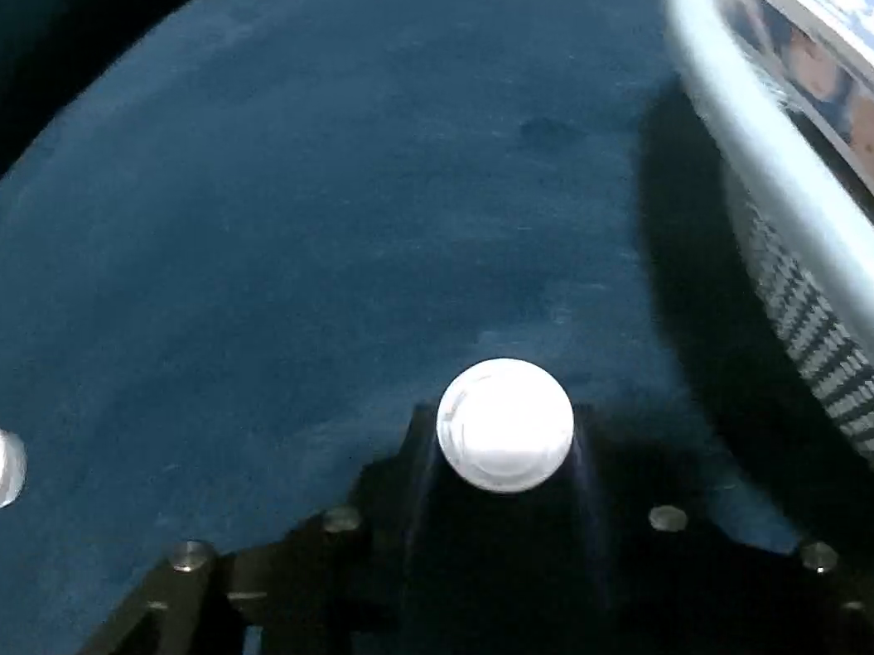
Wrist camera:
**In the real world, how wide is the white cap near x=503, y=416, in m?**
0.032 m

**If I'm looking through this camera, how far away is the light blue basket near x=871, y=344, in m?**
0.059 m

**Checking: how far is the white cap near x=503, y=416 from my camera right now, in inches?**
4.6 in

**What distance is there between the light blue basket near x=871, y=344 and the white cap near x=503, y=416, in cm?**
8.0 cm

